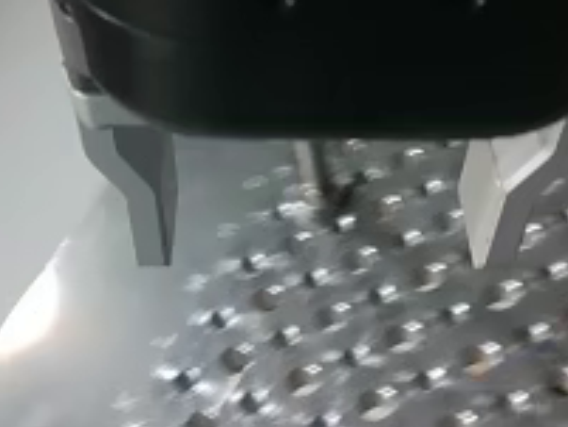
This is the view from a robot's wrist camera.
Input: How far off is pixel (411, 369) from whoever took this picture (mm)? Digits only.
Output: 217
Input: Find the distance between pixel (86, 255) and pixel (114, 284). Report lengths in mm. Digits only.
Output: 16
Input: What's the distance to pixel (151, 369) from the camera position (mm)? Digits only.
Output: 231
Input: How far is pixel (233, 400) from me, looking through this camera (mm)? Digits only.
Output: 221
Input: Farther one, pixel (86, 255) or pixel (419, 352)?
Output: pixel (86, 255)
